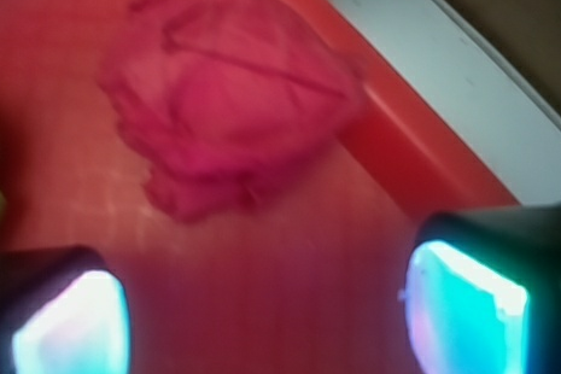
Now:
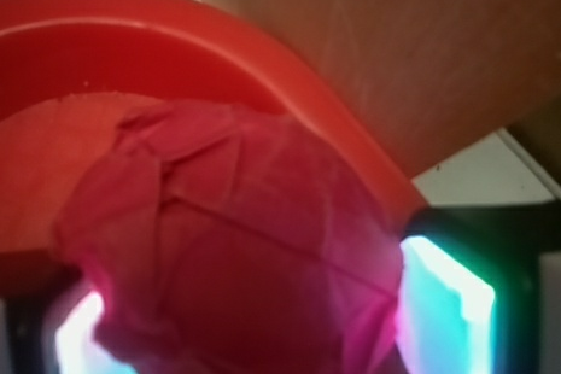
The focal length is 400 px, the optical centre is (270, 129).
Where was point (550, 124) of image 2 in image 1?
out of view
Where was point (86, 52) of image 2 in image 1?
out of view
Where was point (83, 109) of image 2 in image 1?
out of view
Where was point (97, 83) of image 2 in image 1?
out of view
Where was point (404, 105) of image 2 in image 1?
out of view
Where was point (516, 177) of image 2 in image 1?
[419, 6]
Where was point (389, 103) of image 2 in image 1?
out of view
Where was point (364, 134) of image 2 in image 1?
out of view
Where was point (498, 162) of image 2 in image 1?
out of view
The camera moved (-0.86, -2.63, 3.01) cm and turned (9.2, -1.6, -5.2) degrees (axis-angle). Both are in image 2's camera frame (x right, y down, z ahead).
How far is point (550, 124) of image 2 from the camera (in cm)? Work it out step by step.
In image 1: out of view, so can't triangulate
Depth ~ 9.2 cm
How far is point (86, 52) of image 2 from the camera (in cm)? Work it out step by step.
In image 1: out of view, so can't triangulate
Depth ~ 8.2 cm
